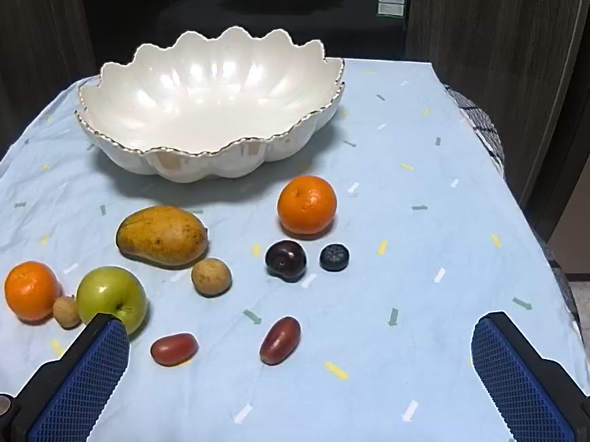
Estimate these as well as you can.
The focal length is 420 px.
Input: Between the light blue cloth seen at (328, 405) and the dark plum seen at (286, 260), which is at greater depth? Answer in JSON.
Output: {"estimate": "dark plum"}
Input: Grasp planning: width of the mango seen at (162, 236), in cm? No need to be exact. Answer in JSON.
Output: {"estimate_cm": 5}
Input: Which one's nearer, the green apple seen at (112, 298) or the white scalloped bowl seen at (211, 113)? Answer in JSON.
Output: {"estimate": "green apple"}
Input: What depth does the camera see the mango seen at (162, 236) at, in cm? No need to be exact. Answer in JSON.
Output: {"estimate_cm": 29}
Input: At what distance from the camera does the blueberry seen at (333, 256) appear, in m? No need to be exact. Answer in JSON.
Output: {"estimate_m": 0.30}
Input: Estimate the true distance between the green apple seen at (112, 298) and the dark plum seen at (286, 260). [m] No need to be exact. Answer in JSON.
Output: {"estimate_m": 0.12}
